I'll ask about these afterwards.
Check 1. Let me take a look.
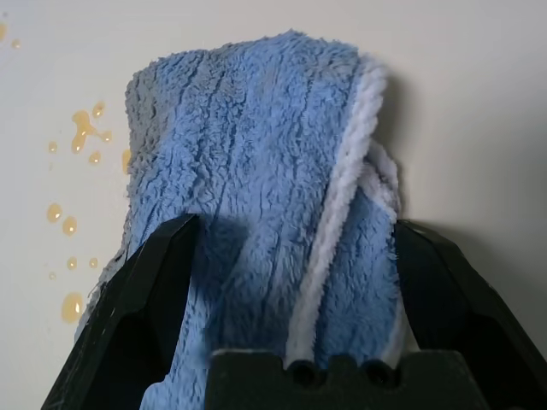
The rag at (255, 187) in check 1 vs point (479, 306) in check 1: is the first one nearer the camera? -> no
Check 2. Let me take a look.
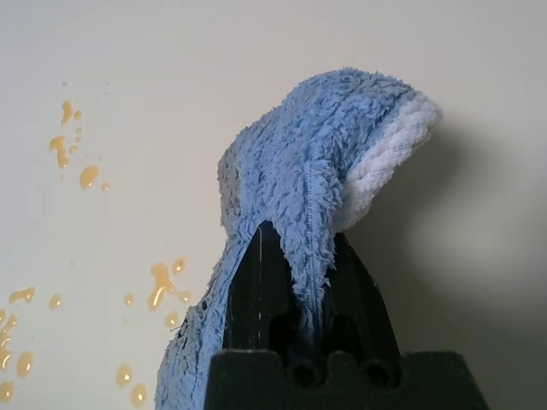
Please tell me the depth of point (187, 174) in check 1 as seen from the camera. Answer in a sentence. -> I'd estimate 13 cm.
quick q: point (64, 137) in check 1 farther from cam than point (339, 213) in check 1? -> yes
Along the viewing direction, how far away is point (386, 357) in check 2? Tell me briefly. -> Looks like 7 cm.
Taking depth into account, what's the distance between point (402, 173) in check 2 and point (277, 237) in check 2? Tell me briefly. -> Roughly 9 cm.
